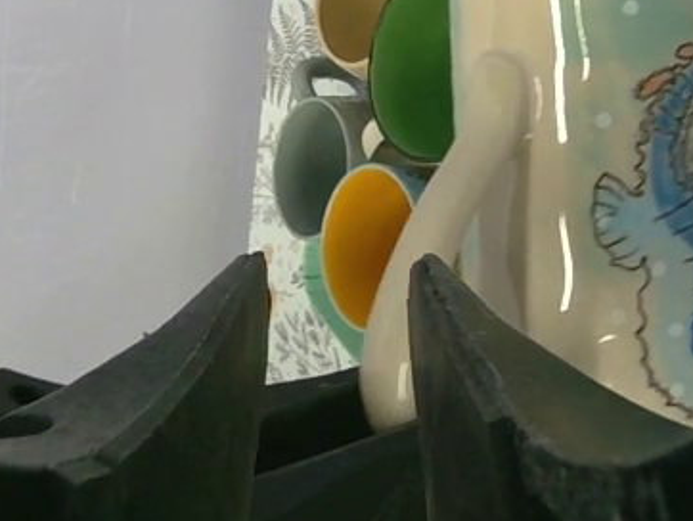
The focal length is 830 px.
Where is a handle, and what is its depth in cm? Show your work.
Position in the image: (492, 123)
Endpoints: (369, 421), (512, 57)
Size in pixels = √((512 - 369)² + (421 - 57)²) = 391 px
True size ≈ 9.2 cm
Depth = focal length × true size / size in pixels = 830 × 9.2 / 391 = 19.5 cm
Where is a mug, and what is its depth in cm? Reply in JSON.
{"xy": [600, 188], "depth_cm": 19.4}
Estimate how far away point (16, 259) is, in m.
0.690
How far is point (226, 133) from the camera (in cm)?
79.6
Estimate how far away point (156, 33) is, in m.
0.745
